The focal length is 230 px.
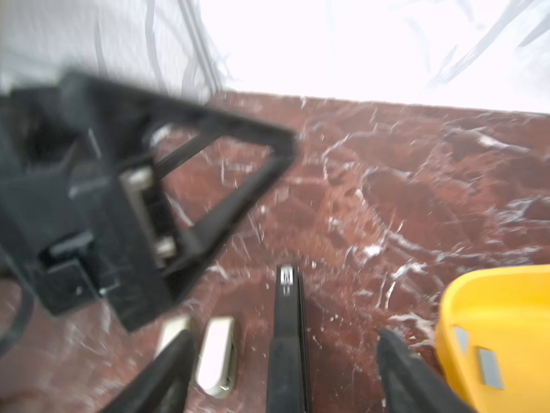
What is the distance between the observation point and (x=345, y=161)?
0.411m

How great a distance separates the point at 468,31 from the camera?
1.350 ft

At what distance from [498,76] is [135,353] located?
0.717m

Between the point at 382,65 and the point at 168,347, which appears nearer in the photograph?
the point at 168,347

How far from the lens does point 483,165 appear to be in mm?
350

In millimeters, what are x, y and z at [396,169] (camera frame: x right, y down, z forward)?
(201, -57, 377)

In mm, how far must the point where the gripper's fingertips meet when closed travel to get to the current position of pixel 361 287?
203

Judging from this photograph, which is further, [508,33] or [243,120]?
[508,33]

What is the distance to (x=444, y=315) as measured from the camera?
0.176m

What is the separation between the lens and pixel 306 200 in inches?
14.52

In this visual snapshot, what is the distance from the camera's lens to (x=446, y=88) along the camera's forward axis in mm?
478

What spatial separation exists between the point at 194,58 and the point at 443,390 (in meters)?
0.829

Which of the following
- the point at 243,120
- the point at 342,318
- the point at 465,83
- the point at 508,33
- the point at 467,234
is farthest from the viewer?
the point at 465,83

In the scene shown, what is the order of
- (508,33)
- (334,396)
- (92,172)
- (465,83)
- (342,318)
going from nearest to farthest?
1. (92,172)
2. (334,396)
3. (342,318)
4. (508,33)
5. (465,83)

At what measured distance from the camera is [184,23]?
2.111 feet

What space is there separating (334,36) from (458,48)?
24.4cm

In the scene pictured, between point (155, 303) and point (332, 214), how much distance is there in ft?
0.979

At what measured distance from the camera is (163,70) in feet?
2.073

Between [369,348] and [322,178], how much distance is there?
0.242 meters

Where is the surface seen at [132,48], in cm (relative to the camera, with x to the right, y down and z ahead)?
(-33.2, -34.5, 55.8)

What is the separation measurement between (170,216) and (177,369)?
50mm

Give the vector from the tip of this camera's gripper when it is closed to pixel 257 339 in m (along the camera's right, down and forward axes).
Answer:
(-0.021, 0.085, 0.160)

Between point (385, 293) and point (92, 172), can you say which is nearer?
point (92, 172)

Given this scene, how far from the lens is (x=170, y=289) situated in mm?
70

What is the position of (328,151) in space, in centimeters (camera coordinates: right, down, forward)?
(10.2, -9.6, 43.7)

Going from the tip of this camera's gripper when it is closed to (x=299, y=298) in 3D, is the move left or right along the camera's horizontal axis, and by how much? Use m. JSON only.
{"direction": "right", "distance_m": 0.023}

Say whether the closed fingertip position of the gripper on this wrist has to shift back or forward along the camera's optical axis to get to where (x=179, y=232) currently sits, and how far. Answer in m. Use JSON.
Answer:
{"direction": "back", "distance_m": 0.018}
